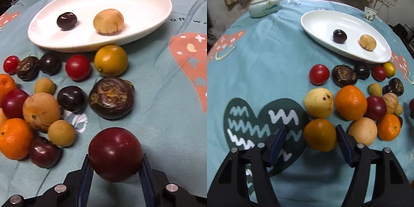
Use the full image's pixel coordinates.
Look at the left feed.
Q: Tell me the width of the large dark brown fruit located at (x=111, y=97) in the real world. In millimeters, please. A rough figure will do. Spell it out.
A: forty-five millimetres
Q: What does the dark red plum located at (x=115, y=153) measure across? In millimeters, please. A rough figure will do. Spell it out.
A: thirty-six millimetres
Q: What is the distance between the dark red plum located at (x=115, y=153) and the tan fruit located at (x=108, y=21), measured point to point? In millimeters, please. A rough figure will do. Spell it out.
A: one hundred eighty millimetres
